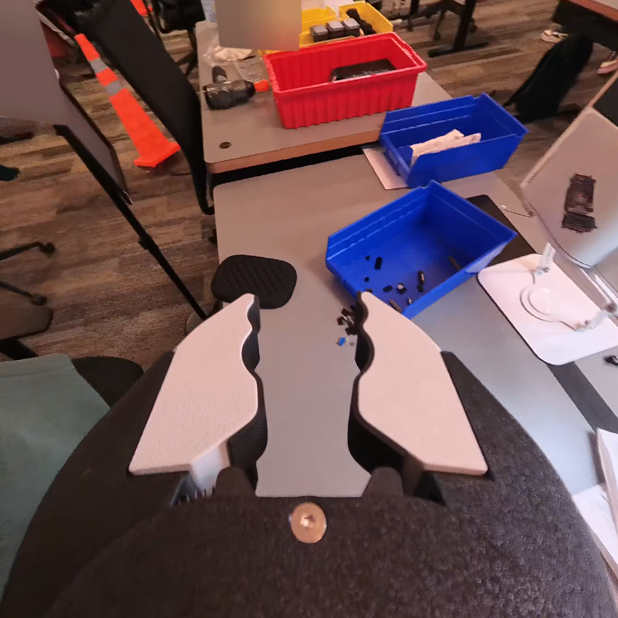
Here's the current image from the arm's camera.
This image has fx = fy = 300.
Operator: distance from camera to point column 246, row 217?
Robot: Estimated at 78.9 cm.
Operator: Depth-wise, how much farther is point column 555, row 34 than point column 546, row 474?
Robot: Close to 283.3 cm.
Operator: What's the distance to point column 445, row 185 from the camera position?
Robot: Somewhere near 79.6 cm.
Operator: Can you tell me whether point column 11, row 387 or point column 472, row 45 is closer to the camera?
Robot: Point column 11, row 387 sits closer.
